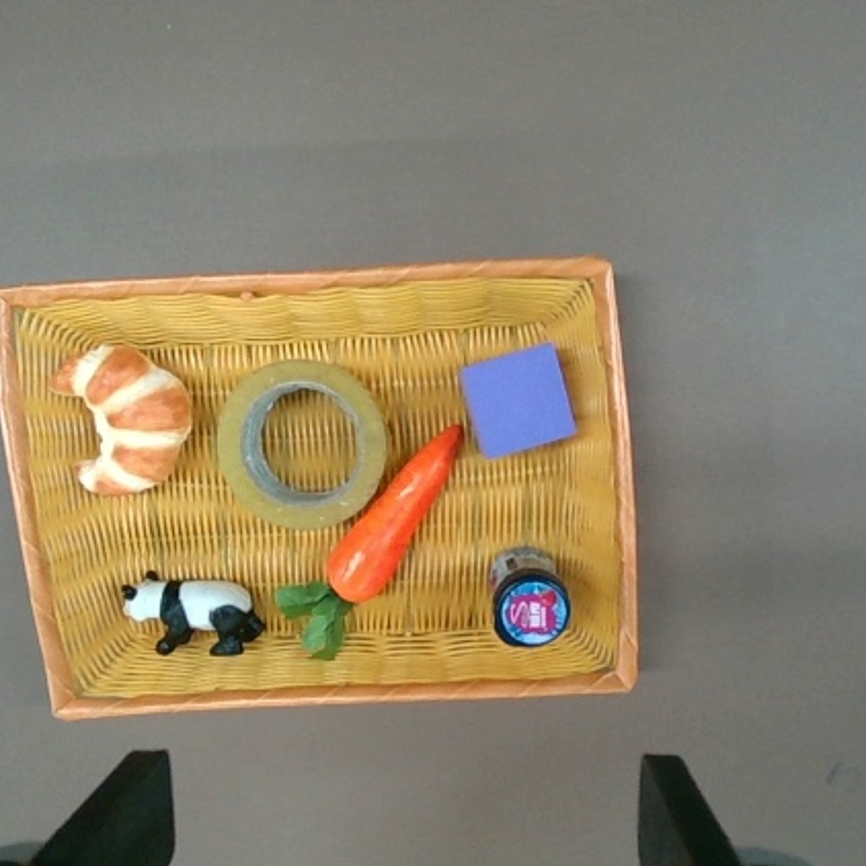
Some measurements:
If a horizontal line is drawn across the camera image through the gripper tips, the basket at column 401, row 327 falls above it.
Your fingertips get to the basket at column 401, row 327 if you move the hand 28 mm left, 148 mm up and 399 mm forward.
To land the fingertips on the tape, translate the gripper 105 mm left, 29 mm up and 364 mm forward.
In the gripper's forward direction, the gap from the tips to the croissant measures 358 mm.
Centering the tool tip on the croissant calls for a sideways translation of 197 mm left.
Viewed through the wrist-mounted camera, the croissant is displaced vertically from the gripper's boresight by 96 mm up.
